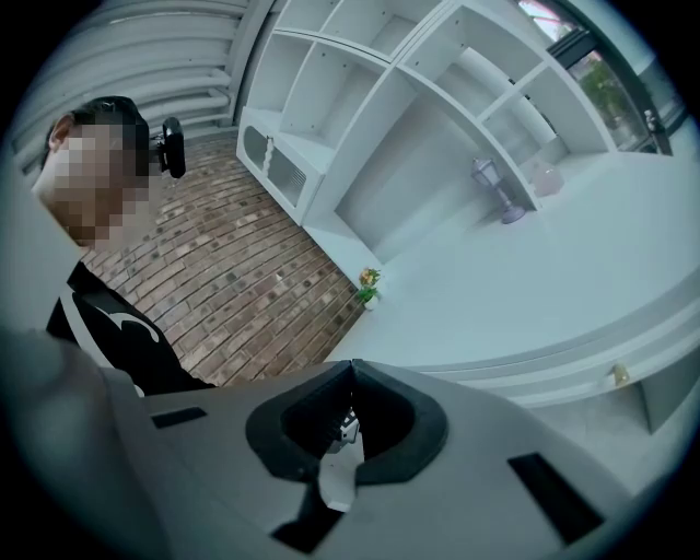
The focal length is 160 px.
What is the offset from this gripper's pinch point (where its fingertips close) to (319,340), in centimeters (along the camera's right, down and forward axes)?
(-13.3, 21.8, 59.6)

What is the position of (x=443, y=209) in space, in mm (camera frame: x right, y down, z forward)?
(403, -309, 640)

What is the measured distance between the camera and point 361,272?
0.73m

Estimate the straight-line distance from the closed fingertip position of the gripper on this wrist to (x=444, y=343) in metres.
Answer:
0.21

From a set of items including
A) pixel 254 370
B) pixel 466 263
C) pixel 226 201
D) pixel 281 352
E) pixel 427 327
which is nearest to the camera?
pixel 427 327

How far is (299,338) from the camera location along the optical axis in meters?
0.66

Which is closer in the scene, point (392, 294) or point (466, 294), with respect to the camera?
point (466, 294)

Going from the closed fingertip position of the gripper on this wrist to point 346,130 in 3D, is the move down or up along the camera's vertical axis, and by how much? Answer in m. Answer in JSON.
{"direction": "up", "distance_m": 0.501}

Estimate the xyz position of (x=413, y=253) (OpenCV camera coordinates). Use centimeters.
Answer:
(29.8, -12.7, 75.7)

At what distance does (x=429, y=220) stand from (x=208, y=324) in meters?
1.02

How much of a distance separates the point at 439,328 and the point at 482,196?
1.731 feet

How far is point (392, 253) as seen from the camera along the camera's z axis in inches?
35.77

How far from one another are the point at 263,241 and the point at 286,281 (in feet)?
0.79

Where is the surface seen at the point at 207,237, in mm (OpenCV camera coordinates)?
(-657, -191, 601)

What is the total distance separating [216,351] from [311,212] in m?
0.69

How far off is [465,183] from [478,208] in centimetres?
13.8

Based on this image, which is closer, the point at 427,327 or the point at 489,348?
the point at 489,348

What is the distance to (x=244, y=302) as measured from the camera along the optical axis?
23.61 inches

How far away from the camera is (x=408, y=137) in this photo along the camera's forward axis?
543 millimetres

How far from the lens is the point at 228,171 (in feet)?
2.56

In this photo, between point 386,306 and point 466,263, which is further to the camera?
point 386,306

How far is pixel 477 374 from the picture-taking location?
17.6cm

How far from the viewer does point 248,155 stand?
66.4 cm

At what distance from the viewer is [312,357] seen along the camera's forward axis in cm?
65.4

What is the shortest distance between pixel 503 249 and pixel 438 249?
13.57 inches

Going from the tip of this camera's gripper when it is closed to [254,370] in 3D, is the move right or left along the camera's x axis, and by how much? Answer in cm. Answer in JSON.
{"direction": "left", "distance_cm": 35.5}

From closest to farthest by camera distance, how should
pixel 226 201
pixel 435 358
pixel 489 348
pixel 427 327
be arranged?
pixel 489 348 < pixel 435 358 < pixel 427 327 < pixel 226 201
